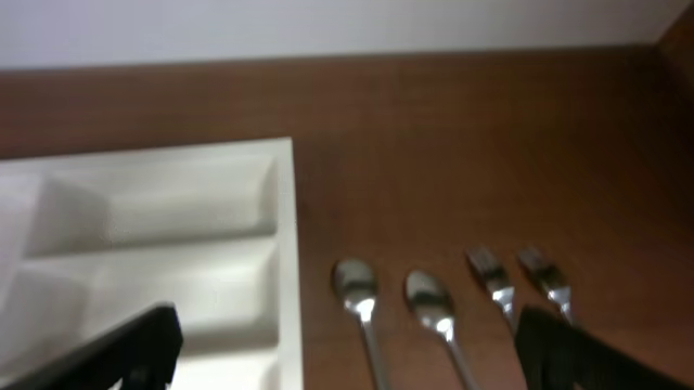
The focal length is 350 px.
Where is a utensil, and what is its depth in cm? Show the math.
Location: (548, 277)
Edge pixels: (542, 292), (563, 274)
Apparent size = √((563 - 542)² + (292 - 274)²) = 28 px
True size ≈ 2.9 cm
Distance from the camera = focal length · true size / apparent size = 350 · 2.9 / 28 = 36.2 cm
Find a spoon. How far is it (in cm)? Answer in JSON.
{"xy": [429, 302], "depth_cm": 35.2}
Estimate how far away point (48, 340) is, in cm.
32.6
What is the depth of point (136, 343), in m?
0.076
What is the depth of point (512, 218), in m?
0.404
